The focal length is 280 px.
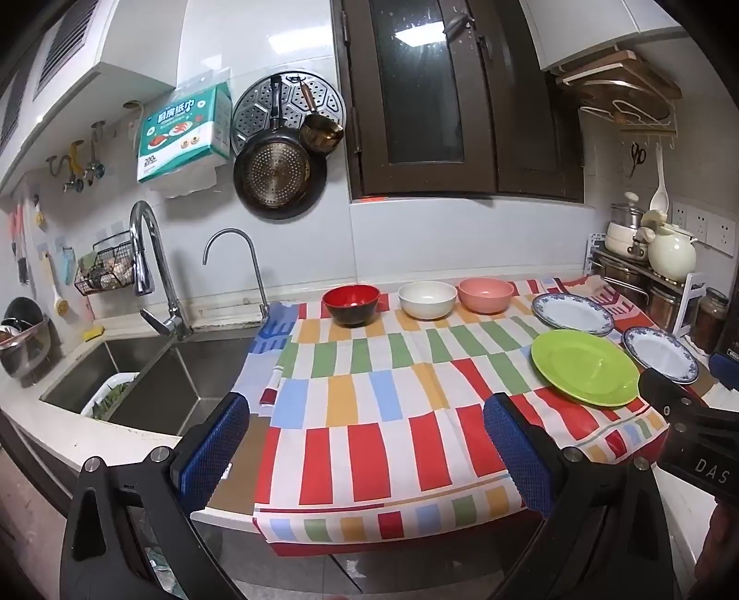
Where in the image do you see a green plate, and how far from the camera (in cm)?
[585,367], 37.2 cm

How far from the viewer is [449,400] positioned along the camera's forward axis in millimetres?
374

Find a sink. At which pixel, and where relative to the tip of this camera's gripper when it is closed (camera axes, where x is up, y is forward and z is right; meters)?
(153, 379), offset (-0.127, 0.413, -0.525)

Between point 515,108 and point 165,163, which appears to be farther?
point 515,108

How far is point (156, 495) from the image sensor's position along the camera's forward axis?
4.7cm

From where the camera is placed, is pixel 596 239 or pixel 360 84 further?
pixel 596 239

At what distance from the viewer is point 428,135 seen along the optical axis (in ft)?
1.960

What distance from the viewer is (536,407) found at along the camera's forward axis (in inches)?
12.94

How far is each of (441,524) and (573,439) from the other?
0.200 meters

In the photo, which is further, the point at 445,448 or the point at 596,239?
the point at 596,239

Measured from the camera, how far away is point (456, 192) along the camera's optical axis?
64.8 centimetres

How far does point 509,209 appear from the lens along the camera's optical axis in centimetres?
65.2

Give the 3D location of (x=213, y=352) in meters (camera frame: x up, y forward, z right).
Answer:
(-0.102, 0.658, -0.395)

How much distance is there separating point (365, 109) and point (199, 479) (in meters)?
0.781

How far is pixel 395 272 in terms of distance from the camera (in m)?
0.723

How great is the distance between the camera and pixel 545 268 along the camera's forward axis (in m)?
0.716

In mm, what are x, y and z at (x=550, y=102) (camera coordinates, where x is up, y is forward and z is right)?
(671, 566, 588)

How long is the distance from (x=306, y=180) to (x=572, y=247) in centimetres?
78.4

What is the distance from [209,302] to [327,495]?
2.199ft
